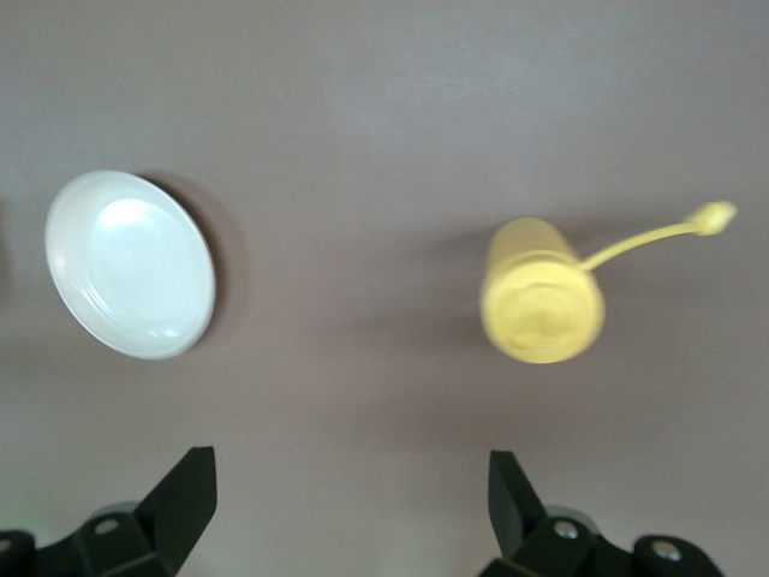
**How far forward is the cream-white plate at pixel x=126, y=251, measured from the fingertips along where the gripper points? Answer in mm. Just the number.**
347

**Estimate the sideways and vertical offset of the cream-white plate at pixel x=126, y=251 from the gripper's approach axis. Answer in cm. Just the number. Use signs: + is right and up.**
[-26.8, 6.2]

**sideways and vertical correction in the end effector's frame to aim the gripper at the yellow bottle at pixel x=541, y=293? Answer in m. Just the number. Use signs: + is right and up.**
[0.095, 0.047]

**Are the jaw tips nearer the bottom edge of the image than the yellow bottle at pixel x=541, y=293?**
yes

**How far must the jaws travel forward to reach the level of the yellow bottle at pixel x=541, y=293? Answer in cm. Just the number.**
9.2

